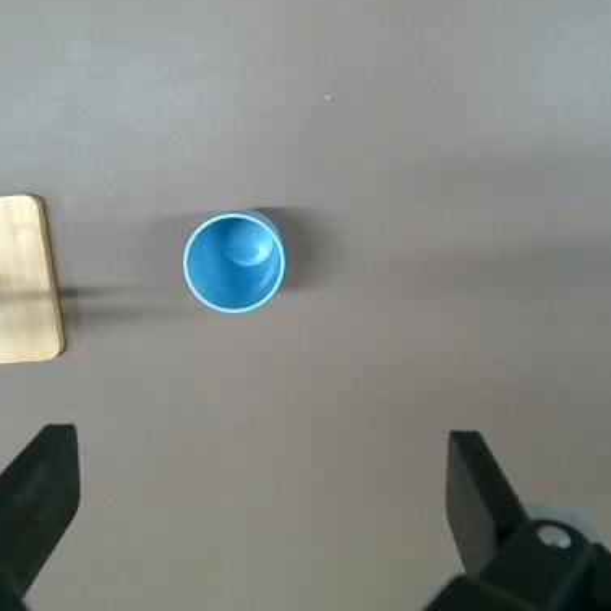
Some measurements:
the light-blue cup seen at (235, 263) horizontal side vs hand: left
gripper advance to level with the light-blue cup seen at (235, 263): 41 centimetres
